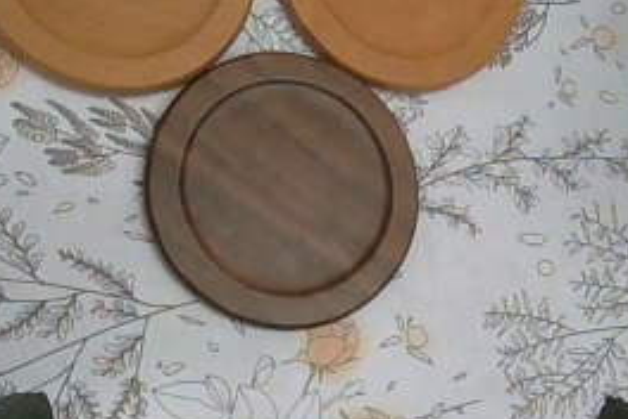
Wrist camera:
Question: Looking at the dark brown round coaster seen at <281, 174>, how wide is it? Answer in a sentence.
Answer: My estimate is 3.5 inches.

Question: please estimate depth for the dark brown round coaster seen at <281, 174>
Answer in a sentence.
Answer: I'd estimate 11.8 inches.

